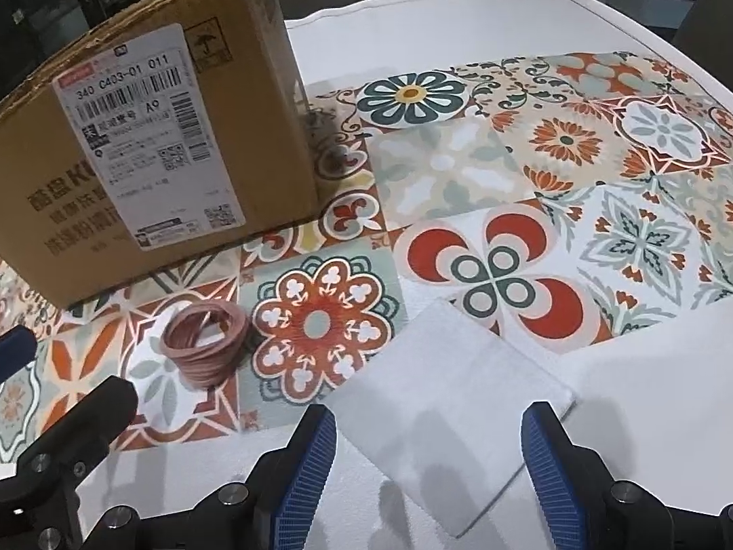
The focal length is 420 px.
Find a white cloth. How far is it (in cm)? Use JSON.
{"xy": [434, 411], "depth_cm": 17.5}
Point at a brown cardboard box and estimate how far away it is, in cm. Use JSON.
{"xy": [159, 166], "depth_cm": 17.6}
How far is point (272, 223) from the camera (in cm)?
23.3
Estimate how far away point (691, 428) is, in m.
0.156
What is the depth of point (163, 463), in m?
0.168
